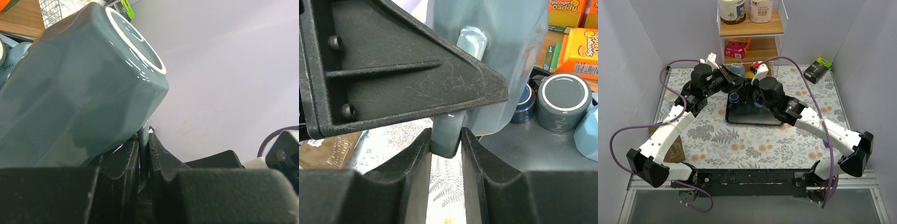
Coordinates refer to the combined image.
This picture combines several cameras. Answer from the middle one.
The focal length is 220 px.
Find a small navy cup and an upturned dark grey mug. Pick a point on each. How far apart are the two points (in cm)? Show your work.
Small navy cup: at (526, 102), depth: about 39.4 cm
Upturned dark grey mug: at (563, 99), depth: about 36.8 cm
Gap across the image: about 5.4 cm
Depth gap = 39.4 - 36.8 = 2.6 cm
Total distance = sqrt(gap across the image^2 + depth gap^2) = sqrt(5.4^2 + 2.6^2) = 6.0 cm
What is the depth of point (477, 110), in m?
0.14
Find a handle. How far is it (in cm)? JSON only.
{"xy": [470, 40], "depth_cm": 10.9}
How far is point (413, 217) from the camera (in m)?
0.07
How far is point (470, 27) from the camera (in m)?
0.11
